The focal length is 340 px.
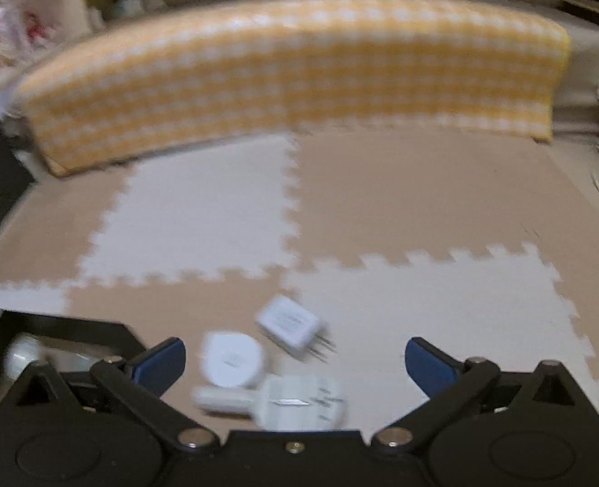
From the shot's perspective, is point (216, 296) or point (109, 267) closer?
point (216, 296)

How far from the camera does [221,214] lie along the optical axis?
420mm

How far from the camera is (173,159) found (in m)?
0.55

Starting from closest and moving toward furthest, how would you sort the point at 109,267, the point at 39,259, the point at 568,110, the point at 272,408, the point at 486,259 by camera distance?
the point at 272,408 → the point at 486,259 → the point at 109,267 → the point at 39,259 → the point at 568,110

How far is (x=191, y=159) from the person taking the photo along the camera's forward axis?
0.54 m

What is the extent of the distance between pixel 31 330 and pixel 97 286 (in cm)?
10.3

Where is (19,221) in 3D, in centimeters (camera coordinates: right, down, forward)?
(-55.4, -4.9, 49.9)

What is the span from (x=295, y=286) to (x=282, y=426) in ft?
0.46

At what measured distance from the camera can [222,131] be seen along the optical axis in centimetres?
54.1

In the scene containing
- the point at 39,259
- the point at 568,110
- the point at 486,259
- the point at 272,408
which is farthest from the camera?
the point at 568,110

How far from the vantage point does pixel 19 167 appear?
0.55 meters

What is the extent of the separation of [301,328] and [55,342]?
0.865 ft

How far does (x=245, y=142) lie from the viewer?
0.55 m

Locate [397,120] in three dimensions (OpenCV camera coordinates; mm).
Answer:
(164, -206, 525)

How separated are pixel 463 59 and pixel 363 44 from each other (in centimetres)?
15.7

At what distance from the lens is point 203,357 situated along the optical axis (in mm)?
276

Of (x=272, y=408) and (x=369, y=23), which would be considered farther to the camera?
(x=369, y=23)

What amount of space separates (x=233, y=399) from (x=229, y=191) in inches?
11.70

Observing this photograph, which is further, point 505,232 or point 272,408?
point 505,232

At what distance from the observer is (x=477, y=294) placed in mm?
289

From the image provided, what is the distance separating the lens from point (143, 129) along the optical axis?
526mm

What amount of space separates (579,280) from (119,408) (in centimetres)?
41.0

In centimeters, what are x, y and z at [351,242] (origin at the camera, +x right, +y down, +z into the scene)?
(5.5, -0.1, 35.8)
